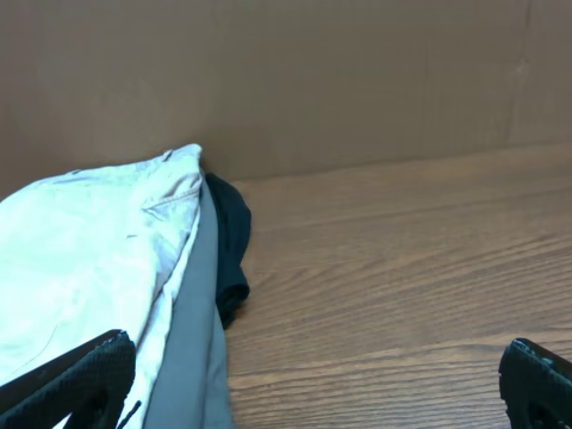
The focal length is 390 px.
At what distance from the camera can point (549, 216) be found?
16.69 inches

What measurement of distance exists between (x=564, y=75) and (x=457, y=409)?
0.555 meters

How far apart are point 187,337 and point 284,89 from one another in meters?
0.380

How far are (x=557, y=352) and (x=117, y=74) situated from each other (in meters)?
0.582

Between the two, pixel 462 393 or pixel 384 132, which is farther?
pixel 384 132

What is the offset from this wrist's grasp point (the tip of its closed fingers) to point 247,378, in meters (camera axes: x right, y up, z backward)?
(-0.037, -0.090, -0.201)

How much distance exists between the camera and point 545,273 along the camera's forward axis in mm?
344

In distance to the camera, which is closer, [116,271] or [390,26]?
[116,271]

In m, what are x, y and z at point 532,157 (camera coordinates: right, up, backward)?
(0.380, 0.087, -0.562)

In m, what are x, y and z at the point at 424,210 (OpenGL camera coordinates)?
(0.175, 0.005, -0.473)

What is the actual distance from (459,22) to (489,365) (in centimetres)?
45.6

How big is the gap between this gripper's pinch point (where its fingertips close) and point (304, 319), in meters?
0.253

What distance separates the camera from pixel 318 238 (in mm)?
449

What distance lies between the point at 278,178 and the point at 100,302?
1.166 ft

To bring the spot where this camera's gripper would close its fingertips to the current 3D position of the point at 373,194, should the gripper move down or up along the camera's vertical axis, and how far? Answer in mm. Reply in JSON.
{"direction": "up", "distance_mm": 61}

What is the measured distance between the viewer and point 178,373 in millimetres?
269

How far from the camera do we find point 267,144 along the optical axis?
0.597 metres

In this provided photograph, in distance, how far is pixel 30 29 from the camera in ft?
1.661

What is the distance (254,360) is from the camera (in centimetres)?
30.9

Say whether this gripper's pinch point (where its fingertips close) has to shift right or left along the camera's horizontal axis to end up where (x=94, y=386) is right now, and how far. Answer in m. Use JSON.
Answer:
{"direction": "left", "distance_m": 0.047}

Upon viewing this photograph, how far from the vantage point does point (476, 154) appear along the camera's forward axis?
0.602 metres

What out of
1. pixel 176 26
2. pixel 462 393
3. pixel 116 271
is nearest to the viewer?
pixel 462 393

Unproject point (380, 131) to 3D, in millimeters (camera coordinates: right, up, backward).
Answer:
(148, 128, -590)

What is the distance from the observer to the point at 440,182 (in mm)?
532

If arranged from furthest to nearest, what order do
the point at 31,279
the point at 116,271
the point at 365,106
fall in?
the point at 365,106, the point at 31,279, the point at 116,271

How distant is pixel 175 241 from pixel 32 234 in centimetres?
16.1

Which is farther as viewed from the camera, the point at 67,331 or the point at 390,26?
the point at 390,26
